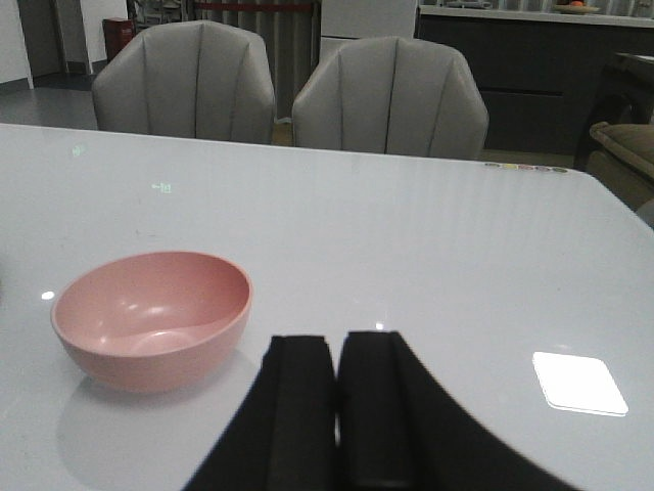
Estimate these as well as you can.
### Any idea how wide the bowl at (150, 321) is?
roughly 12.1 centimeters

